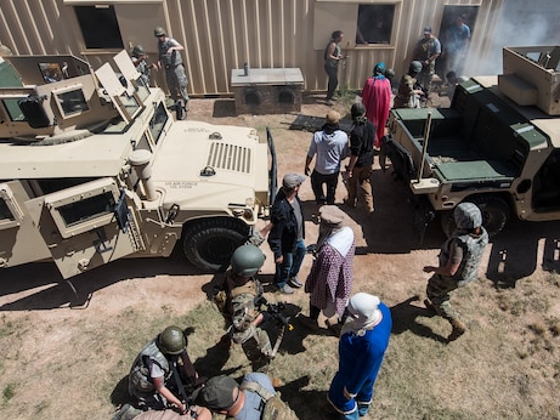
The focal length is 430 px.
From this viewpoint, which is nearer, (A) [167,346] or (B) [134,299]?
(A) [167,346]

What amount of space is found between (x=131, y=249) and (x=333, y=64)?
7021 millimetres

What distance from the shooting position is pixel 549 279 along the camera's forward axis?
6.00 m

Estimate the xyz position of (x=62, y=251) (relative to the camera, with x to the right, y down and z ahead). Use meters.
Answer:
(-2.58, 0.49, 5.38)

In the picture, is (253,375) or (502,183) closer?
(253,375)

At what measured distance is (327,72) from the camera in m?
10.5

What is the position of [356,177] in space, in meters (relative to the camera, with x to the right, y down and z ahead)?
(1.28, -0.54, 7.00)

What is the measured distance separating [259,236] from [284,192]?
2.06 ft

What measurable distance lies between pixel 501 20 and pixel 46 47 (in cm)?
1173

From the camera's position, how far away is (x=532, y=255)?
21.0 ft

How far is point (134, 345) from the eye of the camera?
534 cm

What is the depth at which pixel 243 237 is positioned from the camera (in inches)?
223

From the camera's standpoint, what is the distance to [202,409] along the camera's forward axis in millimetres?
4054

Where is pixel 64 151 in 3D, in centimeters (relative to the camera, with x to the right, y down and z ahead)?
(-254, -71, 529)

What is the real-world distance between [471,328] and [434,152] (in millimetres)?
3213

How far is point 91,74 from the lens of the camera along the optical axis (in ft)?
18.6

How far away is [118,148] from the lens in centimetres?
532

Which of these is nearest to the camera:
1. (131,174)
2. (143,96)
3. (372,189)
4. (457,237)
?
(457,237)

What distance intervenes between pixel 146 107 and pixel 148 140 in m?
0.61

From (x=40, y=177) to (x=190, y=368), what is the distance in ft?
8.93

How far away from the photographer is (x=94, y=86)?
5576mm

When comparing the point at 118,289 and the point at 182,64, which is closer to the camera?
the point at 118,289

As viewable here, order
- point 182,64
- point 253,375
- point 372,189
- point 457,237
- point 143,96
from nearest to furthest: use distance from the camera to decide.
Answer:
point 253,375 < point 457,237 < point 143,96 < point 372,189 < point 182,64
